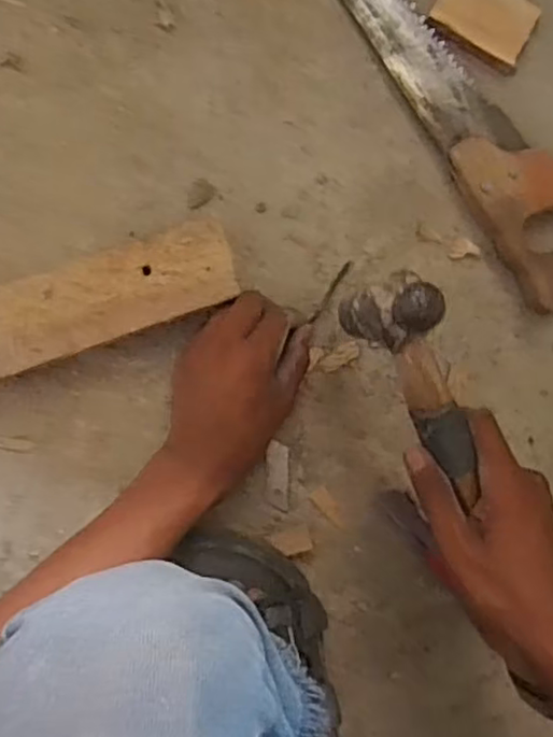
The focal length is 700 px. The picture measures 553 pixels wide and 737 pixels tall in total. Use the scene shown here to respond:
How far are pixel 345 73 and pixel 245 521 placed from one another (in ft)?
1.127

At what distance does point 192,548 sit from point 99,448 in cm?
9.9

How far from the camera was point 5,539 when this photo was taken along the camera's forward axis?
513 millimetres

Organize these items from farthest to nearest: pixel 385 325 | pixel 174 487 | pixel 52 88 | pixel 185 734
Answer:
pixel 52 88 > pixel 174 487 > pixel 385 325 > pixel 185 734

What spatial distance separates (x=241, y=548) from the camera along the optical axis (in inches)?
19.74

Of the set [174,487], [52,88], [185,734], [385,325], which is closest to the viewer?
[185,734]

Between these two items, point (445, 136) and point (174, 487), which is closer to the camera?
point (174, 487)

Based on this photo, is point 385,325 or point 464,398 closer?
point 385,325

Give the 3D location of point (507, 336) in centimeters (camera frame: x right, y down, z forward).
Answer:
(18.1, -2.5, 54.0)

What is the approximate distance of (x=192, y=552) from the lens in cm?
50.1

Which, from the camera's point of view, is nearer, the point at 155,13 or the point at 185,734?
the point at 185,734

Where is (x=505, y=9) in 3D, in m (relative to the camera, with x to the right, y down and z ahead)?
(0.172, -0.270, 0.519)

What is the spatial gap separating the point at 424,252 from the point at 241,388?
189 millimetres

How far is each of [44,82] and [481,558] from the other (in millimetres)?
434

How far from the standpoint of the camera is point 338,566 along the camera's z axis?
53.9 cm

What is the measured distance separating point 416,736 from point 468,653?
75mm

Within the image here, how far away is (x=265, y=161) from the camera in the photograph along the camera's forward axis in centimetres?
52.3

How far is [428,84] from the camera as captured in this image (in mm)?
519

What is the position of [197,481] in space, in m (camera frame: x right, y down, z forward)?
(-0.049, 0.071, 0.443)

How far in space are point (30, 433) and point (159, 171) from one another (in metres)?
0.210

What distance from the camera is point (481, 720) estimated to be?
0.554m

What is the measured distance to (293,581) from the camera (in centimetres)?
50.4

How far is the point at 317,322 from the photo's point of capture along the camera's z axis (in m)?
0.527
